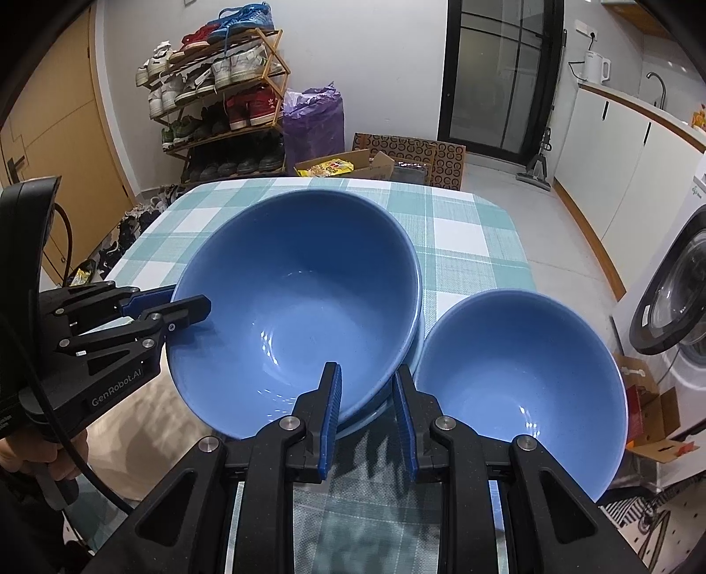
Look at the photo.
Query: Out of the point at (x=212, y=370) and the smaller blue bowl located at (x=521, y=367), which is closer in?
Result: The point at (x=212, y=370).
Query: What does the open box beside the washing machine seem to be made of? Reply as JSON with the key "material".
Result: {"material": "cardboard"}
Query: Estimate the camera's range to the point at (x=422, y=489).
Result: 169mm.
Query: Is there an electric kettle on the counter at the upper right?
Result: Yes, a white one.
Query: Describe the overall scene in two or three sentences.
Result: Black robotic grippers are handling blue bowls on a table covered with a checked cloth. Behind the table are a rack full of shoes, a purple bag and some boxes against a pale wall. A kitchen counter and a front-loading washing machine are on the right.
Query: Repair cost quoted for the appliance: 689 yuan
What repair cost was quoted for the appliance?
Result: The quoted repair cost was 689 yuan.
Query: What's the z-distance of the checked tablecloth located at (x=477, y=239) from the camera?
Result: 354mm.
